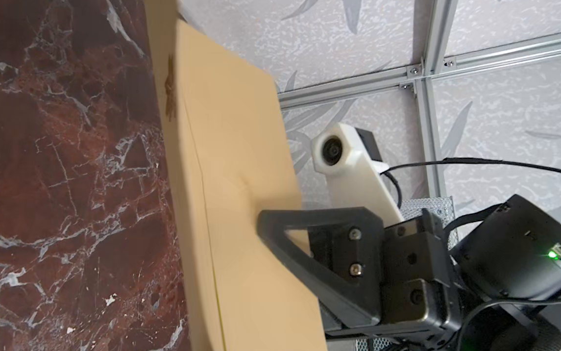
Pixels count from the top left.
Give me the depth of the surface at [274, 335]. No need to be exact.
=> Approximately 16cm
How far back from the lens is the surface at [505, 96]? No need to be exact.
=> Approximately 73cm
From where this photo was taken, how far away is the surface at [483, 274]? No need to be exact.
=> Approximately 24cm
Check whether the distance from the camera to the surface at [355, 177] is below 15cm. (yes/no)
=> No
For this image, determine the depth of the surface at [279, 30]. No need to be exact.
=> Approximately 64cm
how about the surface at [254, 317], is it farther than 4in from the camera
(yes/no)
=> Yes
